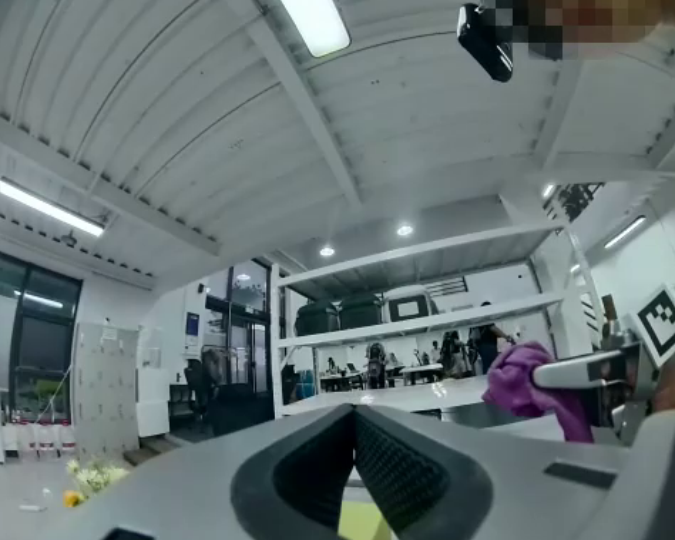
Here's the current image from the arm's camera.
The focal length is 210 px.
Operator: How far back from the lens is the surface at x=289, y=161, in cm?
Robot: The depth is 178.9 cm.
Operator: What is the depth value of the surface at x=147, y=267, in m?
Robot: About 2.915 m from the camera.
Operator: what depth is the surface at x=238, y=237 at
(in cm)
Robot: Looks like 260.6 cm.
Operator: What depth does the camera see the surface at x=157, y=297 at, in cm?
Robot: I'd estimate 327.3 cm.
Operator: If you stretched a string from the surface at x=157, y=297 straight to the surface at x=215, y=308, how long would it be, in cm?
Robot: About 159.2 cm, straight-line.
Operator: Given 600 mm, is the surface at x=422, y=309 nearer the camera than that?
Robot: No.
